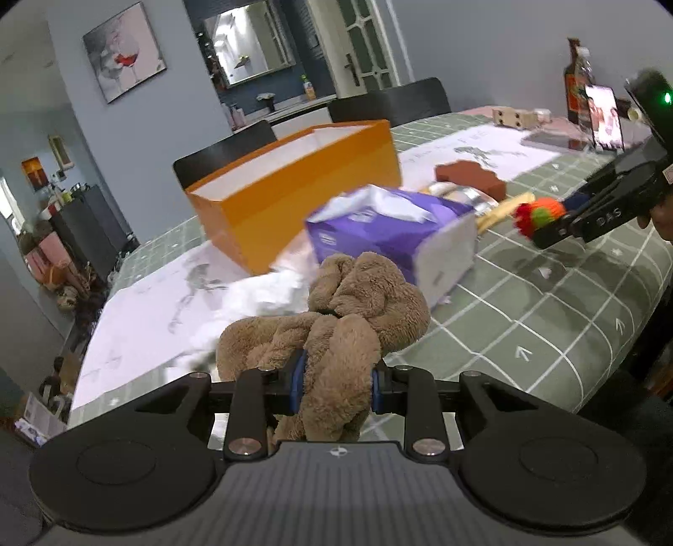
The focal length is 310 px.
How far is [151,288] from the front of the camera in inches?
19.30

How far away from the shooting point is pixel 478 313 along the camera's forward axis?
25.6cm

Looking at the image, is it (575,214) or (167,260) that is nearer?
(575,214)

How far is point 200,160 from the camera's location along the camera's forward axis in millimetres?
1020

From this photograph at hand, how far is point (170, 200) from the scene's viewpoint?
6.036 ft

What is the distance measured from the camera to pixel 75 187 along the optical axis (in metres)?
2.520

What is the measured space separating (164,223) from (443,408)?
87.33 inches

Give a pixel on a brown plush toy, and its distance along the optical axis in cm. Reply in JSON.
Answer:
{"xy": [336, 318], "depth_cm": 14.3}

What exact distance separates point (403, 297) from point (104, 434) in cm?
13.6

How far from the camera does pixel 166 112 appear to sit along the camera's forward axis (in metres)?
1.552

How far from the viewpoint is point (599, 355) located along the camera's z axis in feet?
0.586

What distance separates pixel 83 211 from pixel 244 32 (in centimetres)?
236.8

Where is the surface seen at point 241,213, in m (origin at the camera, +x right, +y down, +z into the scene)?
(-0.115, -0.079, 0.355)

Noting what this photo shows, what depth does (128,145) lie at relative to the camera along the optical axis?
154.4cm

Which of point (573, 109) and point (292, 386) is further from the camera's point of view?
point (573, 109)

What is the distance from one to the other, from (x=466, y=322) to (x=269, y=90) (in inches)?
102.47

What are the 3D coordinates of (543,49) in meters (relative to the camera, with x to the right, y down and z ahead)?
(0.599, -0.674, 0.576)

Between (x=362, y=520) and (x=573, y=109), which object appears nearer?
(x=362, y=520)
